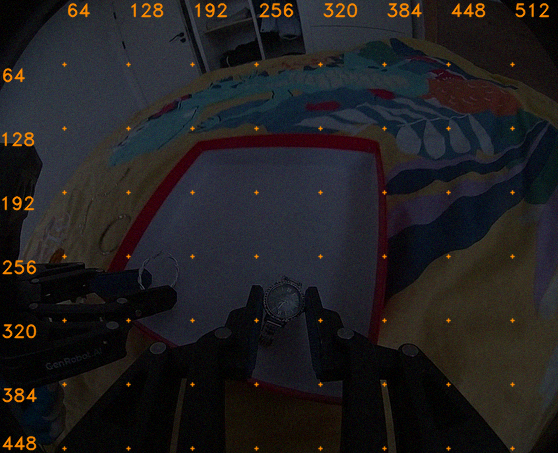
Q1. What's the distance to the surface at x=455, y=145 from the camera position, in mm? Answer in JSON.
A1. {"result_mm": 196}

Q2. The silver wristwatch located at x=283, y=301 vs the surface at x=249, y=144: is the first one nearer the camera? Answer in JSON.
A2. {"result": true}

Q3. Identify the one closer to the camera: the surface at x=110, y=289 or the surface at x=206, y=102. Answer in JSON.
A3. {"result": "surface at x=110, y=289"}

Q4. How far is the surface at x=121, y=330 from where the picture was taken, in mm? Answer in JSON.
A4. {"result_mm": 73}

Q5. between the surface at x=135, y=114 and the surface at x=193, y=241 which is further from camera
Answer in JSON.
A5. {"result": "surface at x=135, y=114"}

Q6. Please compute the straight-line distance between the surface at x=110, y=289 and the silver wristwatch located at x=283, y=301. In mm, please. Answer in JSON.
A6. {"result_mm": 133}

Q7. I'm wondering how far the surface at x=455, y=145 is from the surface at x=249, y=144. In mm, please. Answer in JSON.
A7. {"result_mm": 265}

